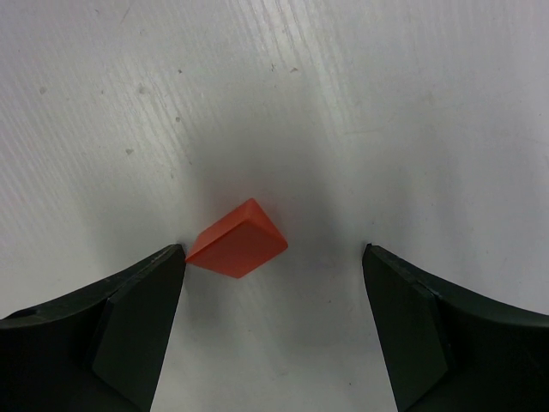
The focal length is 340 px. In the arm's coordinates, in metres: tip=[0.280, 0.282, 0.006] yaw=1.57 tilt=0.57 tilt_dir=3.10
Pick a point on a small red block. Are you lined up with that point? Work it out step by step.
Small red block: pixel (244, 239)
Going straight down, the gripper lands at: (271, 251)
Gap right in the picture ≈ -0.010 m
Gap up in the picture ≈ 0.011 m
Picture right, in the arm's axes = (cos(yaw), sin(yaw)) = (cos(1.57), sin(1.57)) = (0.001, 1.000)
Picture up, in the arm's axes = (-sin(yaw), cos(yaw)) = (-1.000, 0.001)
Move = gap right * picture right + gap up * picture up = -0.010 * (0.001, 1.000) + 0.011 * (-1.000, 0.001) = (-0.011, -0.010) m
Goal = tip + move = (0.280, 0.282) + (-0.011, -0.010) = (0.269, 0.272) m
Length of the move = sqrt((-0.011)^2 + (-0.010)^2) = 0.015 m
Lined up (within 0.02 m)? 0.015 < 0.02, so yes
